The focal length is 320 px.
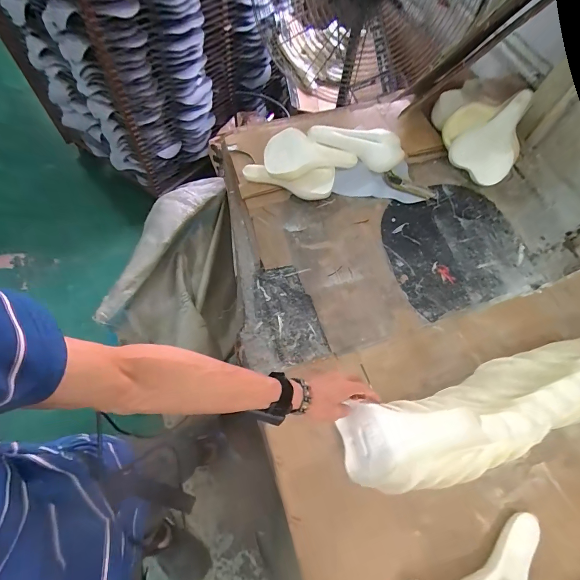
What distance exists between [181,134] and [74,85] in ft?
1.573

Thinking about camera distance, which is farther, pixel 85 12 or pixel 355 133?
pixel 85 12

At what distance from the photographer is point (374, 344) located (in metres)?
0.723

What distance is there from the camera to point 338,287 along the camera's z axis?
30.60 inches

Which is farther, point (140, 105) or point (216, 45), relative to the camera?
point (216, 45)

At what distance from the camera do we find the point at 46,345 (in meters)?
0.255

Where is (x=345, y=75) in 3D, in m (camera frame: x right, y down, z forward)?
(0.201, -0.787, 1.180)

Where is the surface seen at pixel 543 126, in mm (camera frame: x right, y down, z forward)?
(690, -445, 880)

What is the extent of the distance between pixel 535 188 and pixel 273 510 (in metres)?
1.392

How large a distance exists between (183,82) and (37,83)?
824 millimetres

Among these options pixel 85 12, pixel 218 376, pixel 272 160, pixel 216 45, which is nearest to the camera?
pixel 218 376

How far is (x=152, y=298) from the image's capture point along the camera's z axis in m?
1.017

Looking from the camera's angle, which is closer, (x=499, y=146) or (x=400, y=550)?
(x=400, y=550)

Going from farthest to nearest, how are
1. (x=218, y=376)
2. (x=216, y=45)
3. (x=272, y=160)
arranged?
(x=216, y=45), (x=272, y=160), (x=218, y=376)

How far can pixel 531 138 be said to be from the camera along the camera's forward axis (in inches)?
35.56

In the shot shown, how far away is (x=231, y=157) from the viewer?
0.998 metres

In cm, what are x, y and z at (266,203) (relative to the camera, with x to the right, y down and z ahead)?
(-6.5, -23.7, 88.6)

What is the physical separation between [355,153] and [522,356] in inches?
25.21

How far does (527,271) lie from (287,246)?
0.605m

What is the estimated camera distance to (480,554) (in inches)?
21.50

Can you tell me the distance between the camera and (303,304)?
768mm

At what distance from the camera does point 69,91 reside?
154.4 centimetres

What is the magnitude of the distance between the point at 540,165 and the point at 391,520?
3.245 ft
